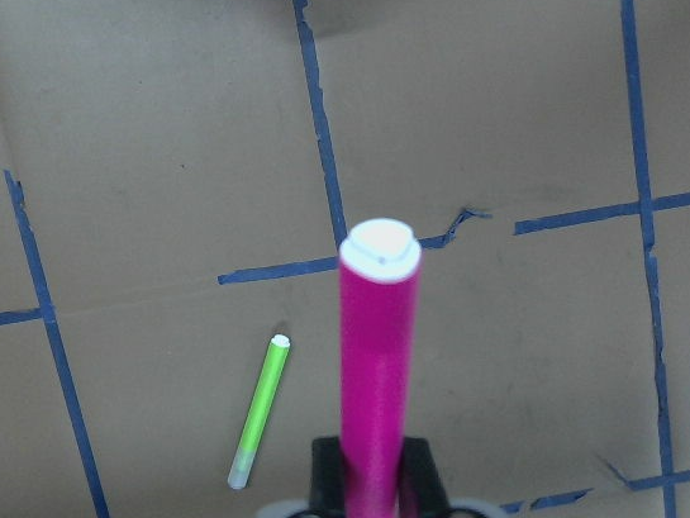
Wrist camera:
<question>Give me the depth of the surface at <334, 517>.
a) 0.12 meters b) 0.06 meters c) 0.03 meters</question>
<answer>a) 0.12 meters</answer>
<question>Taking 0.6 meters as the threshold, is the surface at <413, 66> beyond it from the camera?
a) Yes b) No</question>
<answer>b) No</answer>
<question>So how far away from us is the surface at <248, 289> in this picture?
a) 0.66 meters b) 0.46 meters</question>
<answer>b) 0.46 meters</answer>
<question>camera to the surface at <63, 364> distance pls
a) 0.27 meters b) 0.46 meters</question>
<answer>b) 0.46 meters</answer>
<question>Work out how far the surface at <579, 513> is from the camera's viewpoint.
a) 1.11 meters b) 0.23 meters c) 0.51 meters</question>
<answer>c) 0.51 meters</answer>
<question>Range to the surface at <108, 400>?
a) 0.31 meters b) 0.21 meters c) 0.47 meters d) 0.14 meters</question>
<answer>c) 0.47 meters</answer>
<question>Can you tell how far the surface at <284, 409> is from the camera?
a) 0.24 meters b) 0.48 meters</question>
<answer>b) 0.48 meters</answer>
